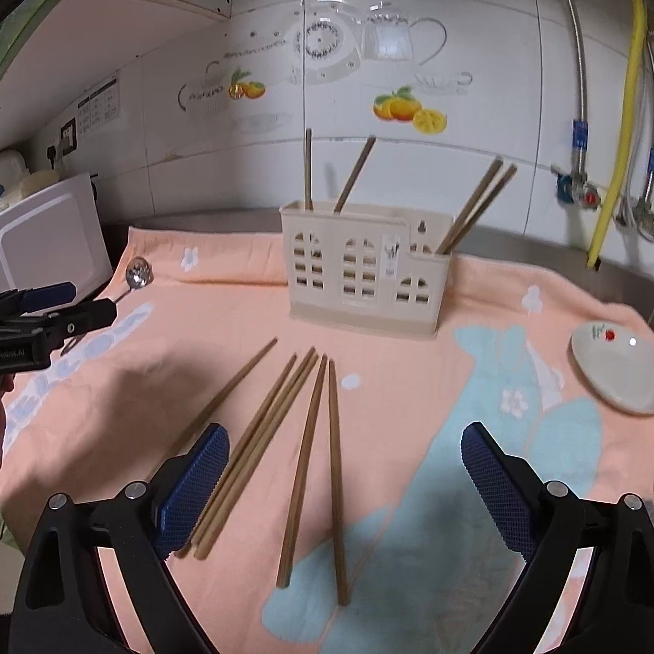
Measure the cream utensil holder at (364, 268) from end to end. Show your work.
Real size ≈ 19.0 cm
Edge pixels: (284, 261), (447, 276)
Size in pixels = √((447 - 284)² + (276 - 261)²) = 164 px
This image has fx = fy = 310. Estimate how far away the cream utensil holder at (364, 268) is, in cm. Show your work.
Depth = focal length · real size / size in pixels = 310 · 19.0 / 164 = 35.9 cm
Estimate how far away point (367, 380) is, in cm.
31.3
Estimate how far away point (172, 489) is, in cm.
6.8
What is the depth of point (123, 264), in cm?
49.7
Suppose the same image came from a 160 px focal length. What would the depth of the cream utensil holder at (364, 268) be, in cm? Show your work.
Depth = focal length · real size / size in pixels = 160 · 19.0 / 164 = 18.5 cm
